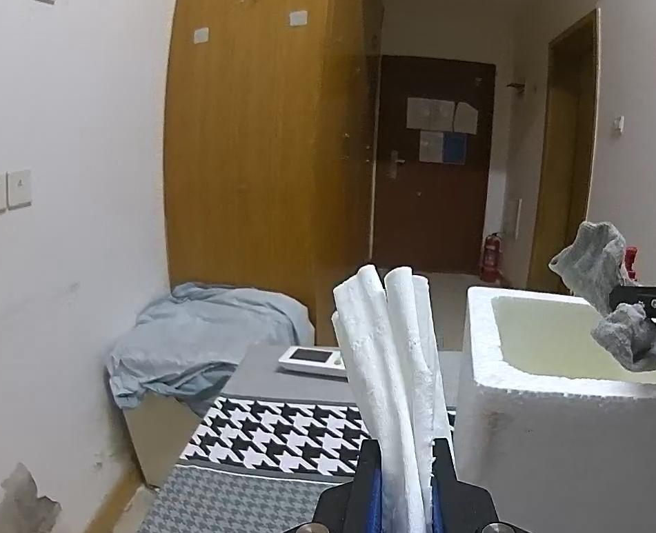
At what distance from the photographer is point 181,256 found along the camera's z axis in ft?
5.173

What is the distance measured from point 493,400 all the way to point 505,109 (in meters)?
3.979

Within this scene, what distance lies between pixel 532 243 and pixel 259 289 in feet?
6.898

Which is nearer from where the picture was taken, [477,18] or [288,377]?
[288,377]

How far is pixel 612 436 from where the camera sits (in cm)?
16.5

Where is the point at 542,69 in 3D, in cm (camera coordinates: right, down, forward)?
(145.7, -151.2, 258.4)

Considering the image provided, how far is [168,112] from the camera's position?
4.750ft

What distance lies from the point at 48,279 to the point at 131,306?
1.376ft

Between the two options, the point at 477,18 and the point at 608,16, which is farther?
the point at 477,18

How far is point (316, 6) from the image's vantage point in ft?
4.201

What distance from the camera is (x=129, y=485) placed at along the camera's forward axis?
1.193 meters

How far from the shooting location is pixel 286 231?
1.490 meters

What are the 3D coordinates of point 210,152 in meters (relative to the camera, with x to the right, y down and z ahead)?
(-0.432, -0.420, 1.465)

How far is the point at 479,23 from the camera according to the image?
336.9cm

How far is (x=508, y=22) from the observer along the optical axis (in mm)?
3302

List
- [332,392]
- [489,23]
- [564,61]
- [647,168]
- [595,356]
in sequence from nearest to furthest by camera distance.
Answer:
1. [595,356]
2. [332,392]
3. [647,168]
4. [564,61]
5. [489,23]

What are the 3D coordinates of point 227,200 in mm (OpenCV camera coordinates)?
(-365, -244, 1496)

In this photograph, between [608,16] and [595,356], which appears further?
[608,16]

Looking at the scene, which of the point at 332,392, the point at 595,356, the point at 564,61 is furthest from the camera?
the point at 564,61

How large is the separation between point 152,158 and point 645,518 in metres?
1.597

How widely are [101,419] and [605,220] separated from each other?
7.227 feet

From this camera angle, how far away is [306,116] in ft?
4.539

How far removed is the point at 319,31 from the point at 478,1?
9.124 ft
